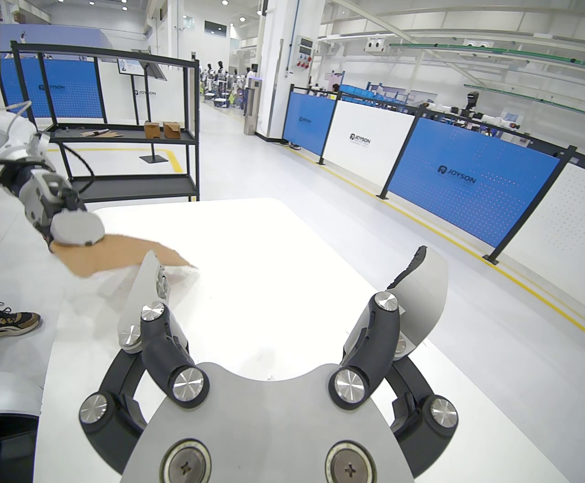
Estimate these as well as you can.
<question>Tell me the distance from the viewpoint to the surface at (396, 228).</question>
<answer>It's roughly 2.31 metres from the lens.</answer>
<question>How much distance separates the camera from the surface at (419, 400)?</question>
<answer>Estimated at 0.07 metres.</answer>
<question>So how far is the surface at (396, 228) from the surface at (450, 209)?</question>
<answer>Best guess: 0.79 metres.</answer>
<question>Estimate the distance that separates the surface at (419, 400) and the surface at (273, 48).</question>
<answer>5.09 metres or so.</answer>
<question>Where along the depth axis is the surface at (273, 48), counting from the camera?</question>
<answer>It's 3.77 metres away.</answer>
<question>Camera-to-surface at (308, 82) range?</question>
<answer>4.13 metres from the camera.</answer>
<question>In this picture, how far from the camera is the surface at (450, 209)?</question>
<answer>2.41 metres or so.</answer>
